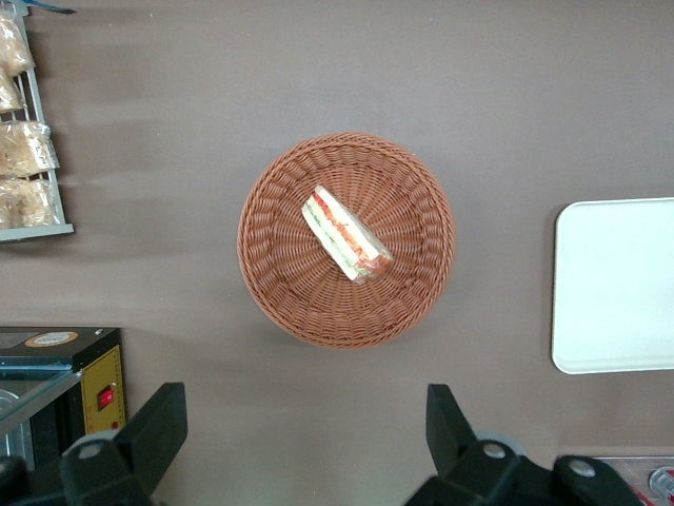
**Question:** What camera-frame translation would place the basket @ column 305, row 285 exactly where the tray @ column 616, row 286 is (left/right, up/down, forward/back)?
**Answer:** 0.471 m to the right, then 0.003 m down, then 0.011 m forward

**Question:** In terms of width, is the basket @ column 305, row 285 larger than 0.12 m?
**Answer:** yes

